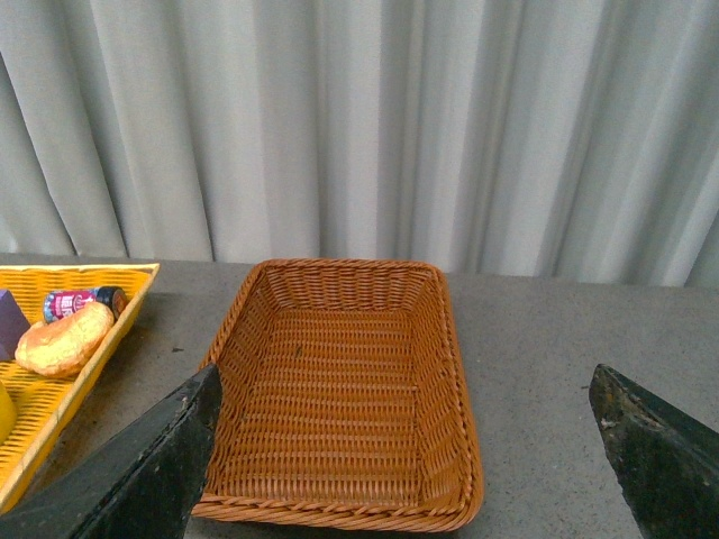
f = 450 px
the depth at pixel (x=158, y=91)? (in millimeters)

576 mm.

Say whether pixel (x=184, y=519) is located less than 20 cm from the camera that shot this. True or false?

true

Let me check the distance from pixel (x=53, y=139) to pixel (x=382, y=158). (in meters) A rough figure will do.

Approximately 0.45 m.

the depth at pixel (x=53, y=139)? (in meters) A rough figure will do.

The camera is 0.61 m from pixel (x=53, y=139).

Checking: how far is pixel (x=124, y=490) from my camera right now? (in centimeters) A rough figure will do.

Pixel (x=124, y=490) sits about 7 cm away.

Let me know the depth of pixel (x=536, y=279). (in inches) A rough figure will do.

Roughly 27 in from the viewpoint.

